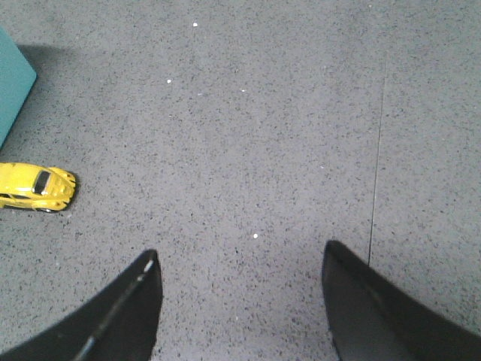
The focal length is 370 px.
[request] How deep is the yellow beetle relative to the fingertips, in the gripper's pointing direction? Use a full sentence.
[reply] In the pointing direction, the distance still to close between the jaws and the yellow beetle is 244 millimeters.
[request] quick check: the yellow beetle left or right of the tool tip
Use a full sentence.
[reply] To line up with the yellow beetle, the gripper must shift left.
